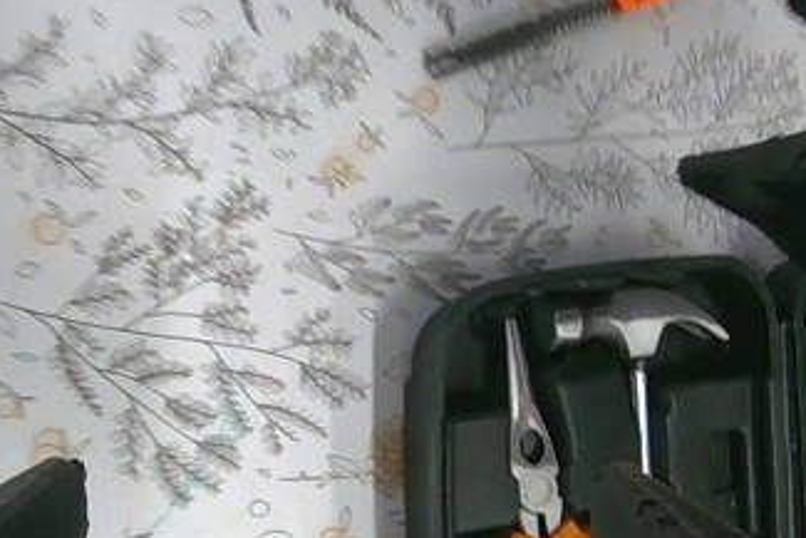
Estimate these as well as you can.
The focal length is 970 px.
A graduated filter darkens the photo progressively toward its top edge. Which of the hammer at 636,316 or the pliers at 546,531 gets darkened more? the hammer
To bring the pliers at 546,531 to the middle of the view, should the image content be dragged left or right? left
